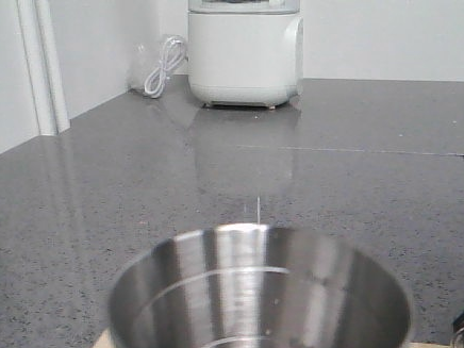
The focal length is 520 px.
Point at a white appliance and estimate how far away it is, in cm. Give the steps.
Position in the image: (244, 42)
Opposite edges: (188, 53), (301, 53)
Size in pixels = 301 - 188 = 113 px
Physical size ~ 20.6 cm
Depth = focal length * physical size / size in pixels = 520 * 20.6 / 113 = 94.8 cm
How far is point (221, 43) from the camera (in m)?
0.915
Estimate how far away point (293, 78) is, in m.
0.969
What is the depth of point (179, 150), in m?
0.747
